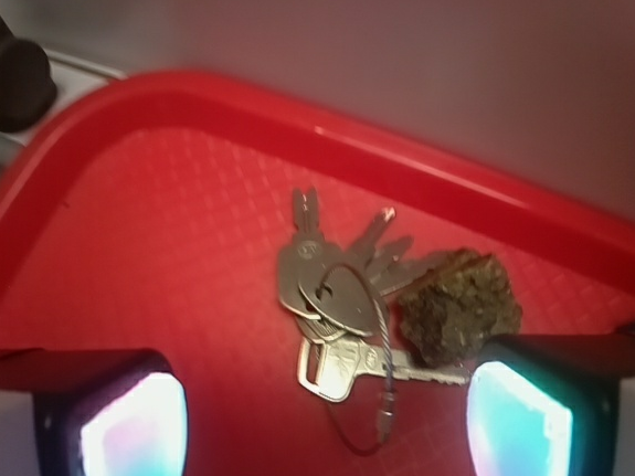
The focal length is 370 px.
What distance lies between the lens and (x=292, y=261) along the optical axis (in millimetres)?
126

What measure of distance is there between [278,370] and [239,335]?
0.058 feet

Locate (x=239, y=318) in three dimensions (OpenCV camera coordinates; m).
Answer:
(-0.027, 0.028, 0.124)

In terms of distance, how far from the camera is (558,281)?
0.134 meters

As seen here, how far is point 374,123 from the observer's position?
147mm

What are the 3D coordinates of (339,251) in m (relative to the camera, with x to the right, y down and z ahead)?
(0.008, 0.005, 0.129)

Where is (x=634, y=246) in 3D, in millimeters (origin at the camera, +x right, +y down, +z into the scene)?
(114, 3, 124)

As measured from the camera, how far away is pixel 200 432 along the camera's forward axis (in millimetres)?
111

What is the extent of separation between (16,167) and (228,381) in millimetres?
110

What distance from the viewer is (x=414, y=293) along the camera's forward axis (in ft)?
0.373

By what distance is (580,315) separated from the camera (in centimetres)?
12.9

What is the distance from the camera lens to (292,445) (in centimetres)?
11.1

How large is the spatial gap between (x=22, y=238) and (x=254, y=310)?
9.0 cm

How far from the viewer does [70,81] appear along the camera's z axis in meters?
0.167

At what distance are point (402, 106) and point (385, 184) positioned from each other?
30 mm

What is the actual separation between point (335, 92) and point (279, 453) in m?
0.129

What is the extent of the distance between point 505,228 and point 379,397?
0.076 m

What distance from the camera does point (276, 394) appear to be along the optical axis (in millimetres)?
116
